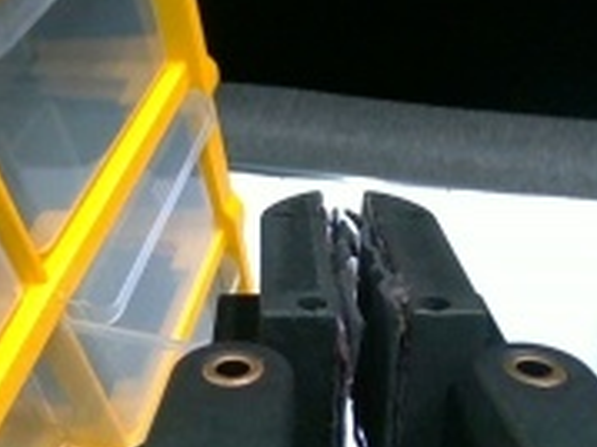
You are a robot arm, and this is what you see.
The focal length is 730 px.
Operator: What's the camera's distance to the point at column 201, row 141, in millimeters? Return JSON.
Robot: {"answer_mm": 299}
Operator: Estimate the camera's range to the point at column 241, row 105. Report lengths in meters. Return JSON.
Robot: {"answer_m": 1.508}
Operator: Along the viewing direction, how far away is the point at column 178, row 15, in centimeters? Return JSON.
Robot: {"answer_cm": 28.1}
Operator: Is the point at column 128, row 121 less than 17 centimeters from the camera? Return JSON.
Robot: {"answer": false}
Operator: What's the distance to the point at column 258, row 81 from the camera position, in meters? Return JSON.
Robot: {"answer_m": 1.504}
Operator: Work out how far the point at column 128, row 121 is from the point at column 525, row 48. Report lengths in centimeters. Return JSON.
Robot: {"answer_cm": 116.9}
